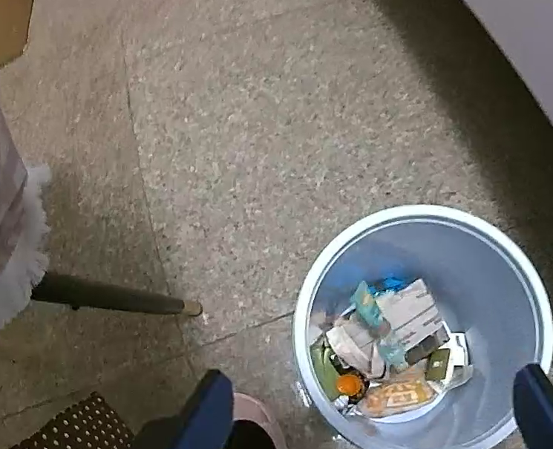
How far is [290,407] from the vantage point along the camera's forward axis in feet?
2.018

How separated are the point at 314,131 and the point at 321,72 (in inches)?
5.41

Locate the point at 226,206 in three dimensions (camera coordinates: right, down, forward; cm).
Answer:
(-8.3, -2.9, 74.1)

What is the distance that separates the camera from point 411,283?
22.06 inches

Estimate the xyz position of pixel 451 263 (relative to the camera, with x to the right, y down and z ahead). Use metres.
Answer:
(0.199, 0.044, 0.492)

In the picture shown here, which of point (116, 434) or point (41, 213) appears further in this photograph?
point (116, 434)

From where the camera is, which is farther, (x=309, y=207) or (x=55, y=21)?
(x=55, y=21)

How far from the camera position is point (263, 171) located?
2.487 ft

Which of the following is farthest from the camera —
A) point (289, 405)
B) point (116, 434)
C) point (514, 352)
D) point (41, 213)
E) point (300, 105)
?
point (300, 105)

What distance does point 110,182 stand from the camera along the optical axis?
2.562 feet

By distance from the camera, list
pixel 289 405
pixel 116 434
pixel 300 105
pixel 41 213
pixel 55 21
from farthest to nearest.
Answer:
pixel 55 21
pixel 300 105
pixel 289 405
pixel 116 434
pixel 41 213

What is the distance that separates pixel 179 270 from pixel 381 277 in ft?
1.048

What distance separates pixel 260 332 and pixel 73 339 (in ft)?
1.041

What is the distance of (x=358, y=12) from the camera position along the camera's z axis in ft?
2.904

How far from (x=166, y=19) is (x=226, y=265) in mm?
589

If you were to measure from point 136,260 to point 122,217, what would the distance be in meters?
0.085

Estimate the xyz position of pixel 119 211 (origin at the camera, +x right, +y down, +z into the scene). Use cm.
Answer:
(-27.4, -2.4, 75.8)

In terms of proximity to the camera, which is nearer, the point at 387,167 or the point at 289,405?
the point at 289,405

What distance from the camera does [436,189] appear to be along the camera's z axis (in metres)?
0.716

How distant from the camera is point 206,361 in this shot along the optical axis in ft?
2.139

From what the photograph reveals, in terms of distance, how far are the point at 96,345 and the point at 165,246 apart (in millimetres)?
195

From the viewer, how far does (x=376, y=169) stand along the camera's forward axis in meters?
0.740

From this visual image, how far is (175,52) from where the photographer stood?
0.884m
